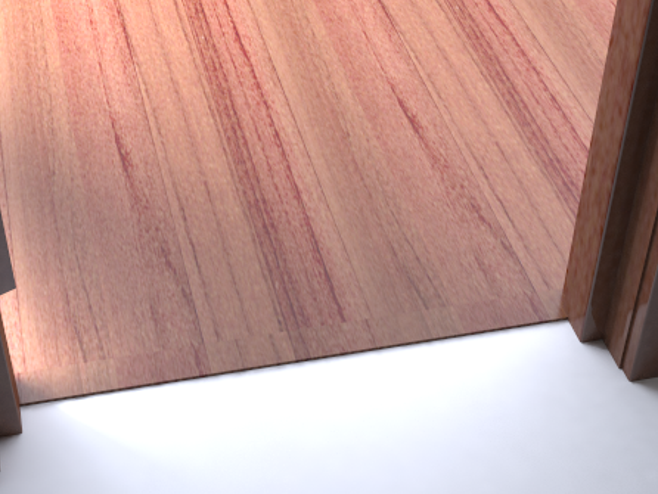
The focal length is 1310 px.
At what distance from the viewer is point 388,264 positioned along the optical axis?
173 centimetres

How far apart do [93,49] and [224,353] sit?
29.1 inches

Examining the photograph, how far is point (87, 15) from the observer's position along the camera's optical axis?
2206mm

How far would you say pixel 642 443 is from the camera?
150 centimetres

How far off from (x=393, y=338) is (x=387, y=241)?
0.19 m

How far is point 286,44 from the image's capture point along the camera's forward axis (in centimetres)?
214

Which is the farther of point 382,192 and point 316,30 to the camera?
point 316,30

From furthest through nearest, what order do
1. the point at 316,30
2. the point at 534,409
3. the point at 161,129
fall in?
the point at 316,30 → the point at 161,129 → the point at 534,409

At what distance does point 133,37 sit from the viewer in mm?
2155

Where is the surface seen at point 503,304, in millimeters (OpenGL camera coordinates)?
(223, -74, -1671)

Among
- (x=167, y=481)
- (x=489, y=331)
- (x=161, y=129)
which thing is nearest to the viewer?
(x=167, y=481)

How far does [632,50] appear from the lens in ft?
4.53

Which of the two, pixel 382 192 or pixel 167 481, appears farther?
pixel 382 192

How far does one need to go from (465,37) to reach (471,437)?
872mm

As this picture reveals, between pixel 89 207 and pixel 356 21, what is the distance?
63 cm

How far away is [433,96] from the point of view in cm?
203

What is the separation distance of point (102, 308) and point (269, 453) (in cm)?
32

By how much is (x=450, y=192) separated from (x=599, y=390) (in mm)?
408

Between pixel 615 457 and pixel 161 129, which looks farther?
pixel 161 129

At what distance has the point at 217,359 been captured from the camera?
5.20 ft

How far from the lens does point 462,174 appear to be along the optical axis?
1.88 metres

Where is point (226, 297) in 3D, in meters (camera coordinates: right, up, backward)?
(-0.13, -0.06, -1.67)

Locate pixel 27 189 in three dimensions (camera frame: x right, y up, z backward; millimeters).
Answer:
(-424, 80, -1841)
